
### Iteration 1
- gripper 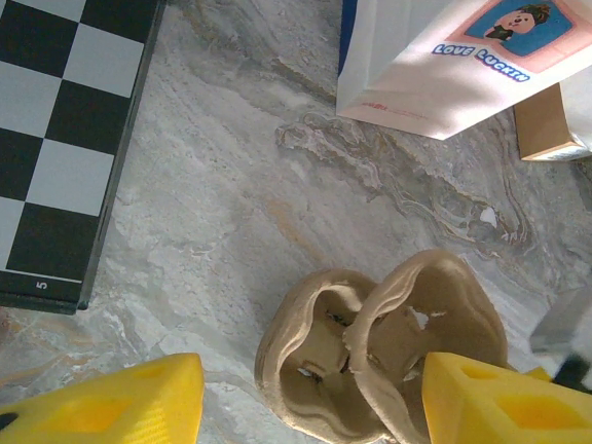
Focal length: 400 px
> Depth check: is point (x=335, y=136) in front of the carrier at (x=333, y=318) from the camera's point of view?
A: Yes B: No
B
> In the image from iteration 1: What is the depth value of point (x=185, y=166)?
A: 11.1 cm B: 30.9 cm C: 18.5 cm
B
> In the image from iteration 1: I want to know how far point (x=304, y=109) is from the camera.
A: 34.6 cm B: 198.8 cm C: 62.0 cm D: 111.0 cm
A

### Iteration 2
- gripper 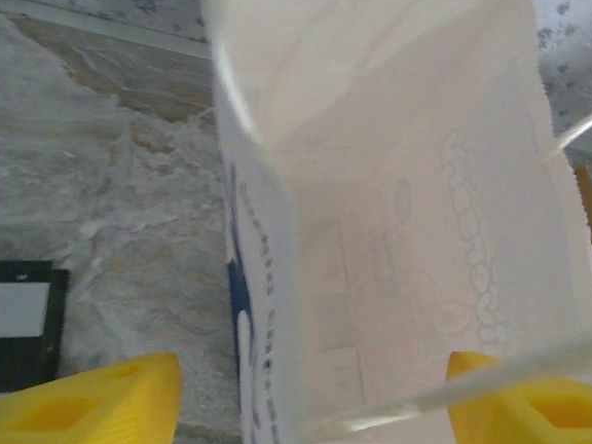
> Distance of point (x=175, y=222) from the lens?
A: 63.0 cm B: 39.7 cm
B

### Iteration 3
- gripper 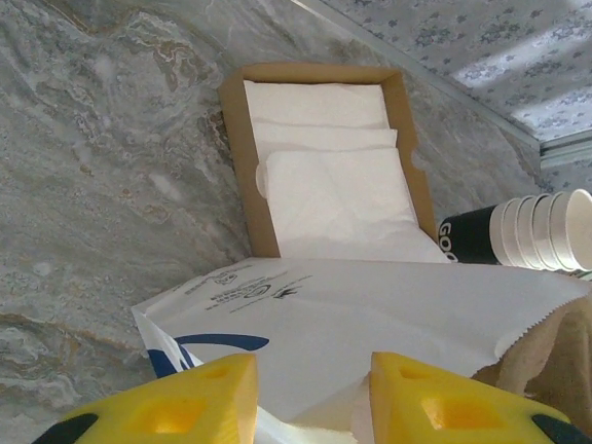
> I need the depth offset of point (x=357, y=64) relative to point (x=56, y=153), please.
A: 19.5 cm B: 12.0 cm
A
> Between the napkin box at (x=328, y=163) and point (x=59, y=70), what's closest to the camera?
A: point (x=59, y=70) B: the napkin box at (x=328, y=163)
A
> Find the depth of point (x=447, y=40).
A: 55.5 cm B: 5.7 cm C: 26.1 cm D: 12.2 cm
A

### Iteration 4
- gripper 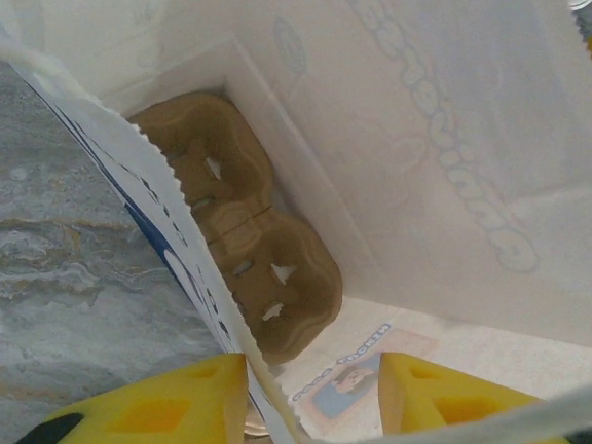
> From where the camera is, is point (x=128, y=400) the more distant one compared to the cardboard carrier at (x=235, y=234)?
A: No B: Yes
A

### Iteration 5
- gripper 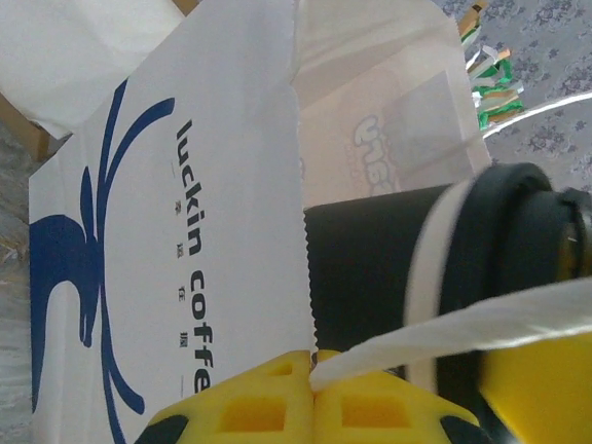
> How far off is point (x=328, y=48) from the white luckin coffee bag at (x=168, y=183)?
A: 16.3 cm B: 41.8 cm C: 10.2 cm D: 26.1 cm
C
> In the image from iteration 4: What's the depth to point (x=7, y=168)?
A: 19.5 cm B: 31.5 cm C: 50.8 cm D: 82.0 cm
B
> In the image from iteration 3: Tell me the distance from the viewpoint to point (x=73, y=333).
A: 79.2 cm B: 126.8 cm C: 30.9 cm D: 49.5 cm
C
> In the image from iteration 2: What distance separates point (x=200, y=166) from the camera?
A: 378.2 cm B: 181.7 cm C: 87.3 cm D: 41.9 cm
D
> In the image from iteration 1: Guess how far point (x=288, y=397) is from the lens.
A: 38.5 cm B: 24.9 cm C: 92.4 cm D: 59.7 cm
B
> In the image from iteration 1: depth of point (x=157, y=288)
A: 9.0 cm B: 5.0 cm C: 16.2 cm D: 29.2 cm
D
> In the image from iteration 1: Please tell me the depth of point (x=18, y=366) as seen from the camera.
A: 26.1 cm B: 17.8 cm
A
